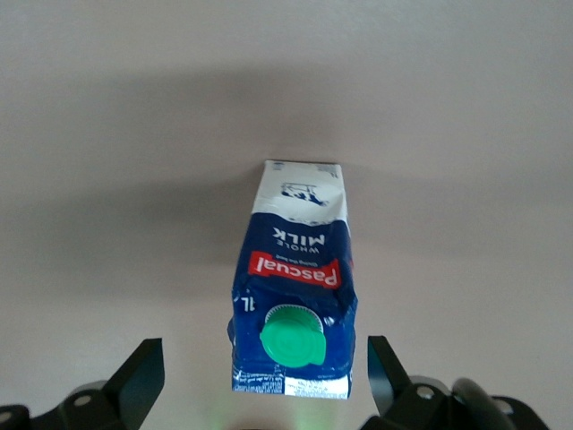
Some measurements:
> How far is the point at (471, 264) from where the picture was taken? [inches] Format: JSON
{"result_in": 15.6}
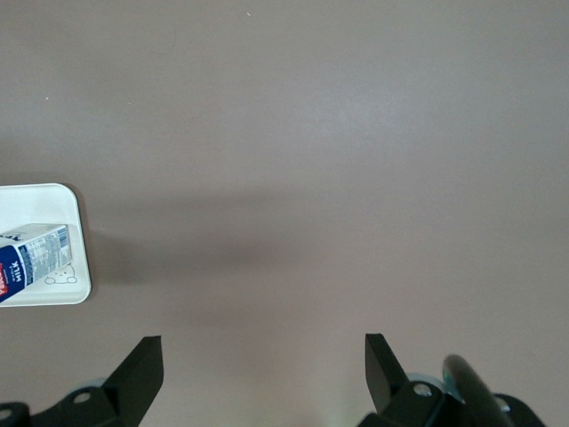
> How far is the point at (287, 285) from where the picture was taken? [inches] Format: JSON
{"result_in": 24.0}
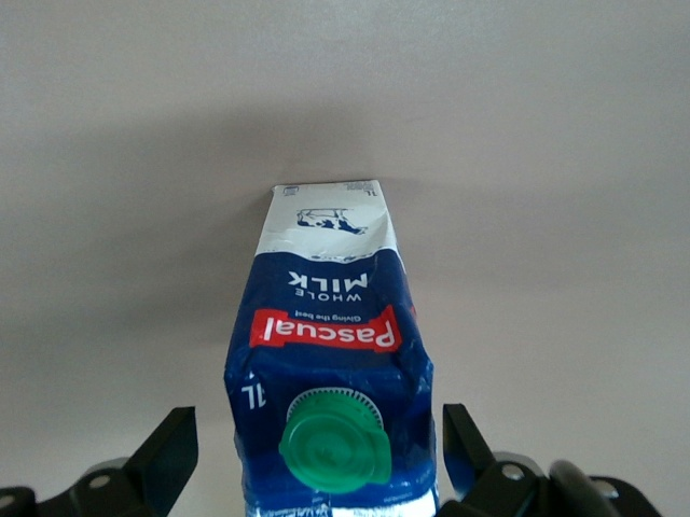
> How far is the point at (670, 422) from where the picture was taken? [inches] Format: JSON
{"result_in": 17.0}
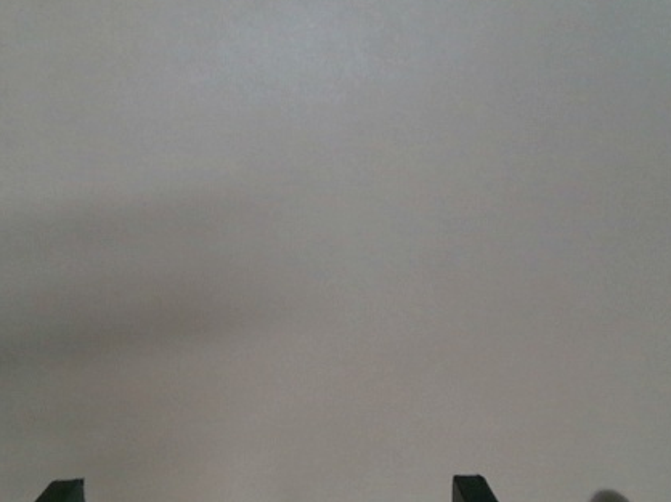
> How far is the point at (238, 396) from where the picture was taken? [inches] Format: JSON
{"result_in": 25.7}
